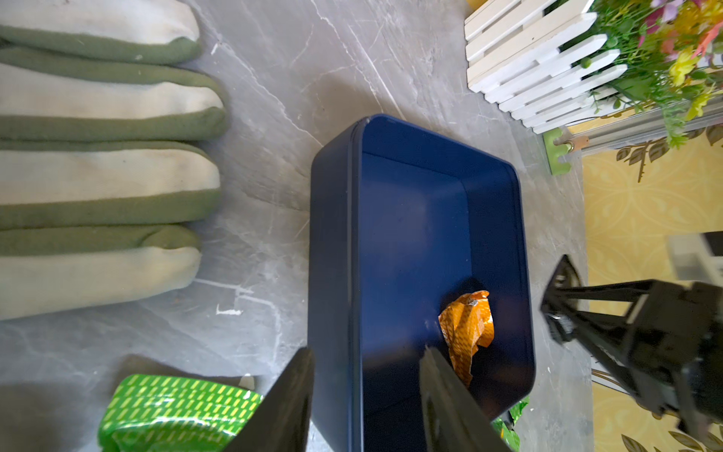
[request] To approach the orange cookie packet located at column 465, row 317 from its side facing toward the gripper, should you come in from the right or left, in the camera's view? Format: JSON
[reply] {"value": "left"}
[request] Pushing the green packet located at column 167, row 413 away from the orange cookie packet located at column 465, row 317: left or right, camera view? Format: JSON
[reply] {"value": "left"}
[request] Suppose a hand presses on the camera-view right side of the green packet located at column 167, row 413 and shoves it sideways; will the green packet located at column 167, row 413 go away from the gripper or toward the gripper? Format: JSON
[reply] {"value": "away from the gripper"}
